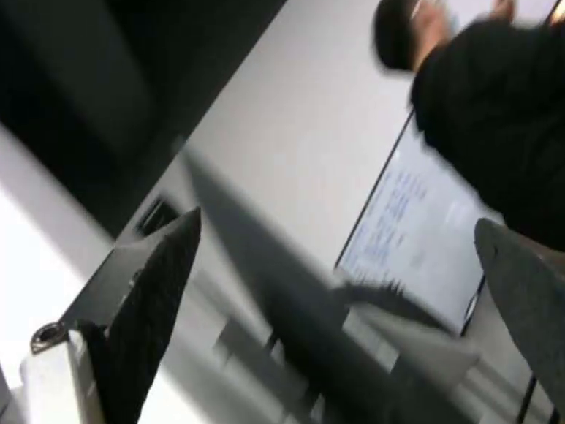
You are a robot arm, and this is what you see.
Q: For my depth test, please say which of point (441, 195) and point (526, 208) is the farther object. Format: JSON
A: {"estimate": "point (441, 195)"}
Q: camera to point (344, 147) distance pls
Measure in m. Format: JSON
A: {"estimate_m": 2.97}
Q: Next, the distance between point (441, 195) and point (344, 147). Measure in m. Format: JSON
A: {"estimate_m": 0.83}
